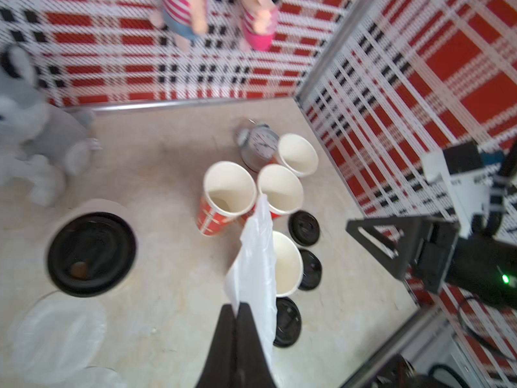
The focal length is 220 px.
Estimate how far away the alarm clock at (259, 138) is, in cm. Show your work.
True span ≈ 11.1 cm
Edge pixels: (240, 155), (271, 129)
Span in the image = sqrt((271 - 240)^2 + (155 - 129)^2) = 40 px
Distance = focal length * true span / span in the image = 220 * 11.1 / 40 = 61.0 cm
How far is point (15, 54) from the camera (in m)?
0.268
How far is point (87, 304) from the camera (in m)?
0.364
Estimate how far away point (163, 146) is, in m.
0.538
